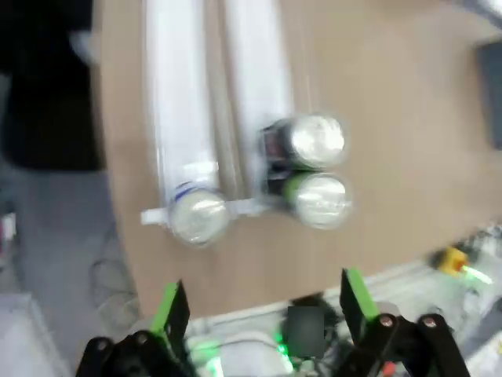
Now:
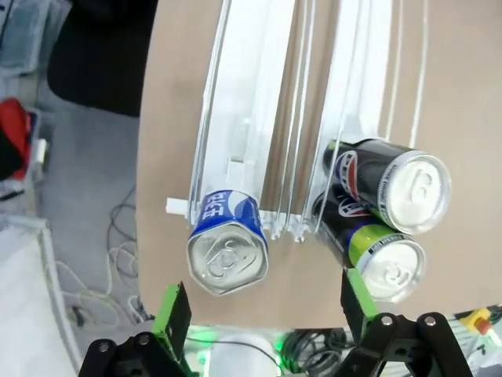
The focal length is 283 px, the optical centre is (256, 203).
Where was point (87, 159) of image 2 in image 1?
[56, 224]
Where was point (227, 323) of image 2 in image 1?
[220, 312]
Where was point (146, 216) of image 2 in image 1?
[129, 231]
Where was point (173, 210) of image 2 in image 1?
[149, 220]
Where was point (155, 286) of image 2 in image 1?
[150, 293]
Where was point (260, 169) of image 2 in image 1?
[210, 169]
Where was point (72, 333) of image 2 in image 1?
out of view
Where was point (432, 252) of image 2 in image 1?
[377, 203]
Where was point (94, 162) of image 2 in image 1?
[63, 226]
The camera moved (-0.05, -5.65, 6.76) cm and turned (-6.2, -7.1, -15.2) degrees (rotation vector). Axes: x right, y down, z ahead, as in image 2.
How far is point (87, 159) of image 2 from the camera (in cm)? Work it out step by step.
Same point in image 1: (56, 224)
Lens distortion: too large to triangulate
Depth by eye ≈ 114.9 cm
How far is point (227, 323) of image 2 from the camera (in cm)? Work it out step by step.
Same point in image 1: (220, 312)
Lens distortion: too large to triangulate
Depth by eye ≈ 36.1 cm
